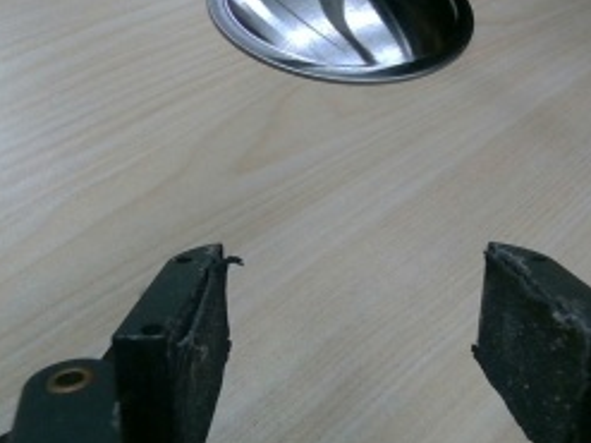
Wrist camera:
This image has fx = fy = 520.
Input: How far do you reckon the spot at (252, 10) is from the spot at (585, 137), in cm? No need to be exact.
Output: Measured in 3D, the distance from the spot at (252, 10) to the spot at (585, 137) is 18 centimeters.
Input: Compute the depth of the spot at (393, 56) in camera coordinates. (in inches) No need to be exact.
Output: The camera is separated from the spot at (393, 56) by 11 inches.
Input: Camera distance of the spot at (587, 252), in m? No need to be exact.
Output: The spot at (587, 252) sits 0.20 meters from the camera.
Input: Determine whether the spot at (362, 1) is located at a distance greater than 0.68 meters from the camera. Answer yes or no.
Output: No.
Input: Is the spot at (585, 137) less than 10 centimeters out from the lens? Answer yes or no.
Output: No.
